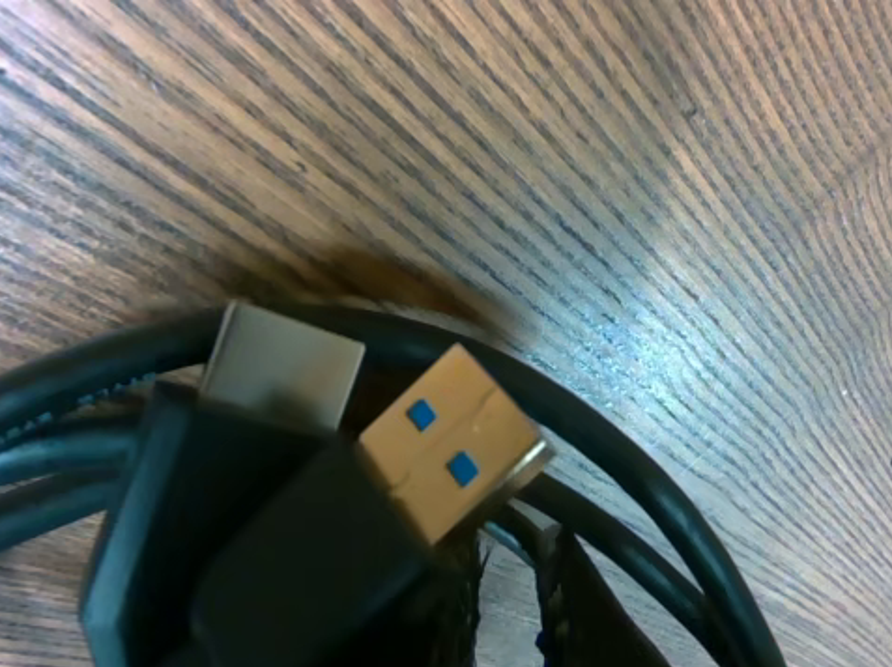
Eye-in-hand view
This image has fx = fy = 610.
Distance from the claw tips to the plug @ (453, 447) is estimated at 4 centimeters.
